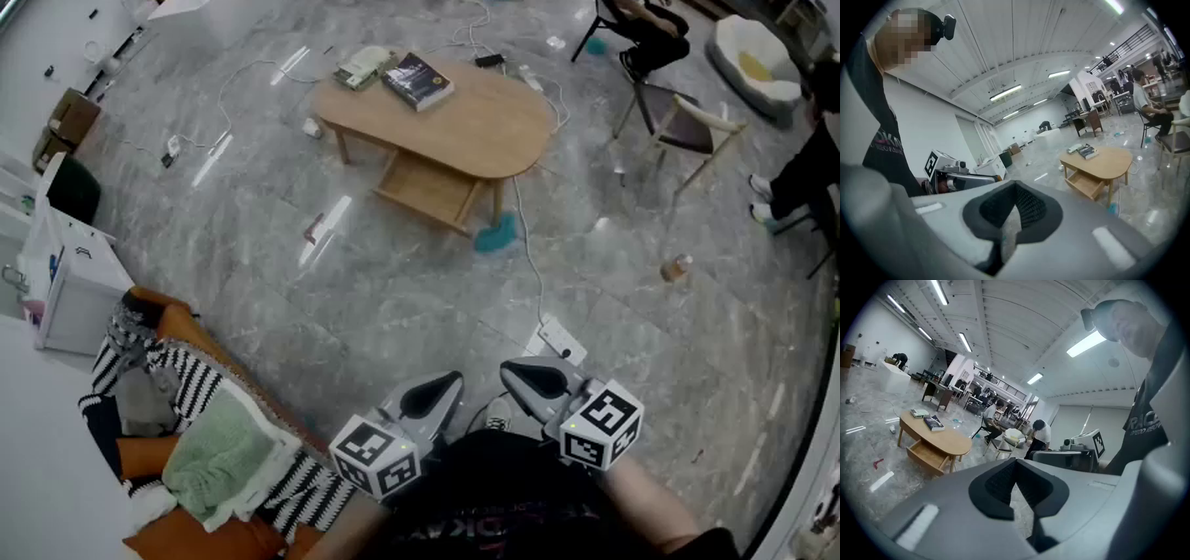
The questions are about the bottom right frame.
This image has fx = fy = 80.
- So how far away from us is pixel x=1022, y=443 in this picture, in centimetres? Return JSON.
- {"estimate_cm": 321.6}
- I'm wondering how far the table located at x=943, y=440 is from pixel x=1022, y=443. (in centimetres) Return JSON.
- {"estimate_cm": 282.5}
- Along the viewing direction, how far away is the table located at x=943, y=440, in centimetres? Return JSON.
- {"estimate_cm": 71.7}
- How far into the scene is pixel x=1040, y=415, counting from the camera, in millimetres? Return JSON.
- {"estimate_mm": 4852}
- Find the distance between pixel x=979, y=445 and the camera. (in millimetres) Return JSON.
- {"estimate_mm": 1899}
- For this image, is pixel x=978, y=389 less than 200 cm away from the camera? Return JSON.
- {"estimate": false}
